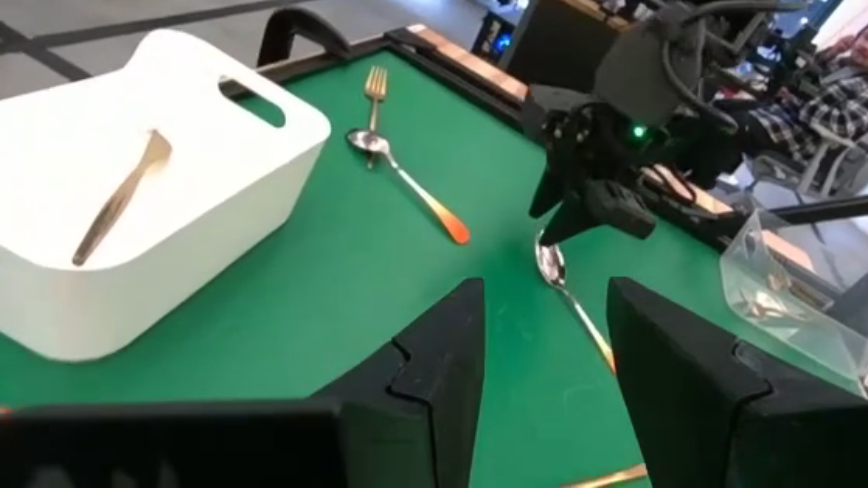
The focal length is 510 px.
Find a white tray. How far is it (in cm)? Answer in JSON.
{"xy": [215, 201], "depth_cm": 25.6}
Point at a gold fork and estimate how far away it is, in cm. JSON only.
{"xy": [378, 73], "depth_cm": 61.8}
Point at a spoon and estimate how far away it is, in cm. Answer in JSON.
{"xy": [367, 140], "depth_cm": 49.5}
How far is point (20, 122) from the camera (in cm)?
27.5
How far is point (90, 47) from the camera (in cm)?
174.4
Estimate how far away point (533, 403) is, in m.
0.354
